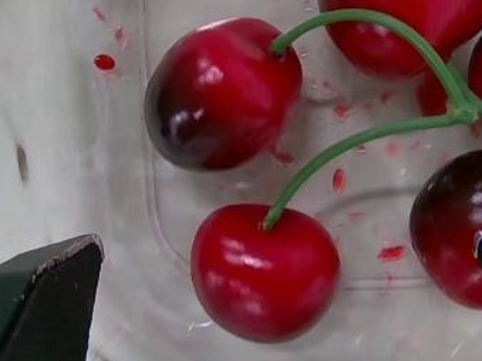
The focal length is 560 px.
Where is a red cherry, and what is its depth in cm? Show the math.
Location: (266, 283)
Opposite edges: (191, 273), (339, 273)
Size in pixels = 339 - 191 = 148 px
True size ≈ 3.1 cm
Distance from the camera = focal length · true size / size in pixels = 560 · 3.1 / 148 = 11.7 cm
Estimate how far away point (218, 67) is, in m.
0.101
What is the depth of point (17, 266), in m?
0.078
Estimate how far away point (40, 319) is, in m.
0.073
